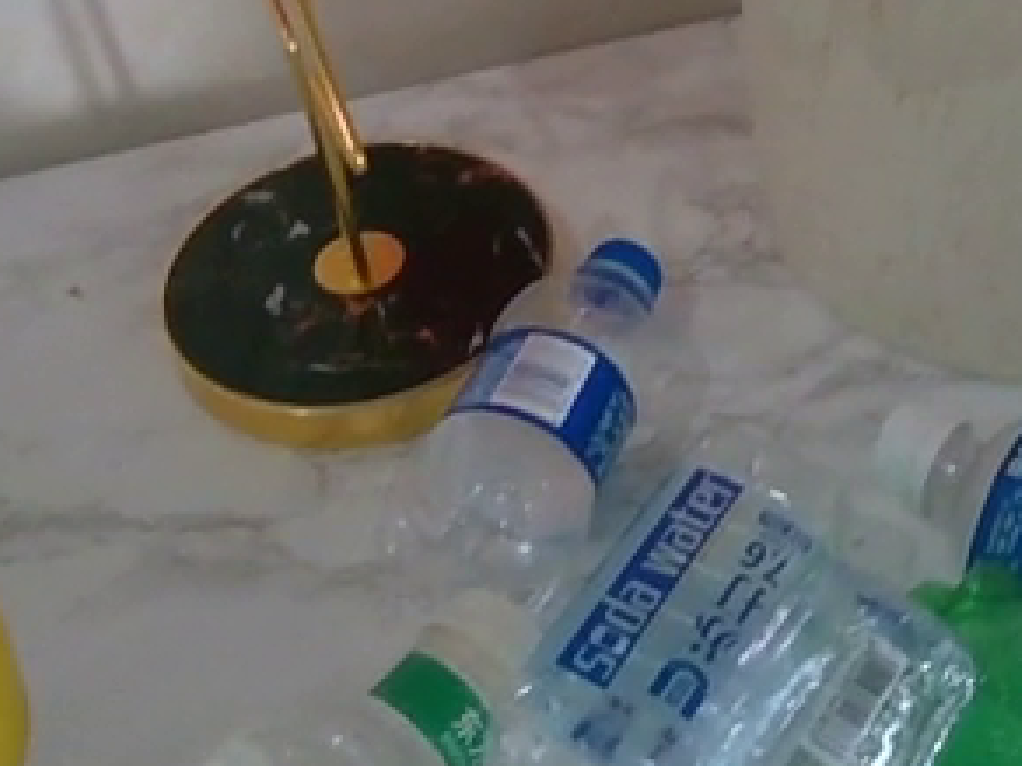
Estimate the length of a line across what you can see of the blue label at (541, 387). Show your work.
Real span: about 5.2 cm
Opposite edges: (485, 359), (628, 432)
Span in the image = sqrt((628 - 485)^2 + (432 - 359)^2) = 161 px
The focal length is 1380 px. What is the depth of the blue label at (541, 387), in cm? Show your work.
Distance from the camera = focal length * real span / span in the image = 1380 * 5.2 / 161 = 44.6 cm
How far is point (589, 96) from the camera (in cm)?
64.4
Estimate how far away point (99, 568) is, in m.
0.46
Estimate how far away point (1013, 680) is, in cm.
35.9
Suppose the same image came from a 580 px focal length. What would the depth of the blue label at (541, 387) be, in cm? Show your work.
Distance from the camera = focal length * real span / span in the image = 580 * 5.2 / 161 = 18.7 cm
